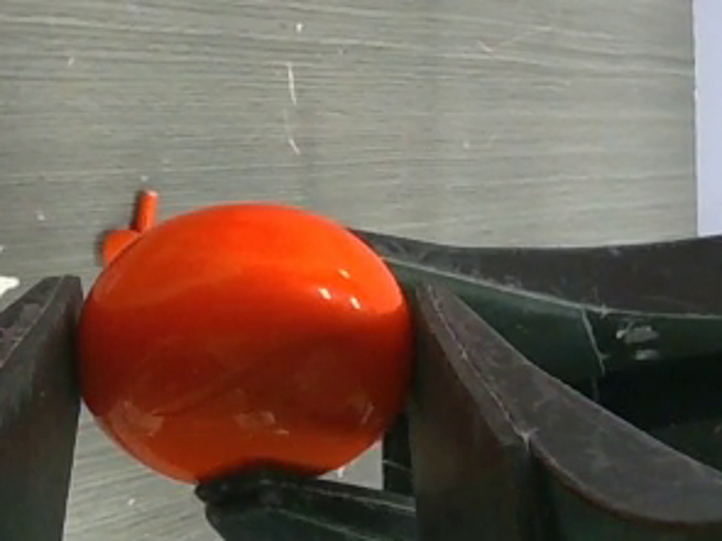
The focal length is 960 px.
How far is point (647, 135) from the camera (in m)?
0.606
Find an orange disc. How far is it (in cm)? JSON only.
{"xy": [245, 329], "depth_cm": 12.4}
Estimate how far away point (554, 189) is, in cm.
53.6
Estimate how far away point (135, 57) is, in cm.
35.5
